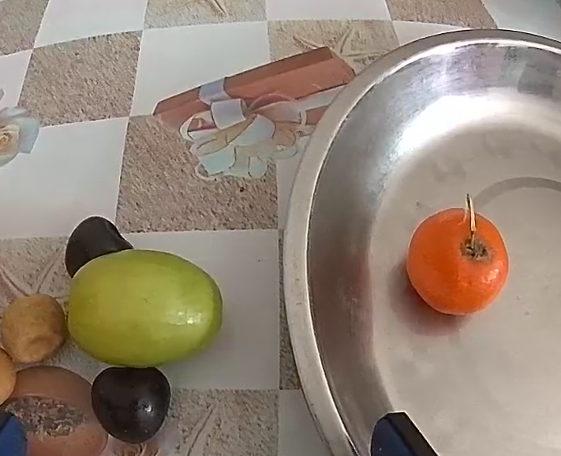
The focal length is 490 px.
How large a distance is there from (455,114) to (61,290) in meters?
0.18

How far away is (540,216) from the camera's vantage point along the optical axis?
0.19 metres

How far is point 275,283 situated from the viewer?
0.586ft

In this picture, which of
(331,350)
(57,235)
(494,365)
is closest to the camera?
(331,350)

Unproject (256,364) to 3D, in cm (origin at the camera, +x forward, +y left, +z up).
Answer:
(16.5, 0.8, -4.8)

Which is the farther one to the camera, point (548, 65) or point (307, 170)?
point (548, 65)

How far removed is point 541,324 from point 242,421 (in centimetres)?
12.3

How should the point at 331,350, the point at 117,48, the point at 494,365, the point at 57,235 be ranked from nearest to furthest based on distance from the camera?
the point at 331,350, the point at 494,365, the point at 57,235, the point at 117,48

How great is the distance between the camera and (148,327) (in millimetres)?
139

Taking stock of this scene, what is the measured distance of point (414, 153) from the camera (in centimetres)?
19.9

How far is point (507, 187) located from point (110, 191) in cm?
17.3

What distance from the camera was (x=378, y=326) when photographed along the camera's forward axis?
16.9cm

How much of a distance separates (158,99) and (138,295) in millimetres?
114

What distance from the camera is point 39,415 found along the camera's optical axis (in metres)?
0.15

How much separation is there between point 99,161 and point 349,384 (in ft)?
0.47

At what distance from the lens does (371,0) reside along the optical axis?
9.82 inches

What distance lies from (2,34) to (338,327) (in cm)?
26.3

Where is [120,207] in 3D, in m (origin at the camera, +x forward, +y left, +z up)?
(0.194, 0.066, 0.009)

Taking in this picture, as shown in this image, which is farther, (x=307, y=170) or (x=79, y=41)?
(x=79, y=41)

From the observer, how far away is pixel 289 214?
155 millimetres

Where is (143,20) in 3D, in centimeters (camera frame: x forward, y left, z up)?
(24.5, 7.1, 11.8)

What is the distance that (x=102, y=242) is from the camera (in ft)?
0.54

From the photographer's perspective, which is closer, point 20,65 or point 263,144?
point 263,144
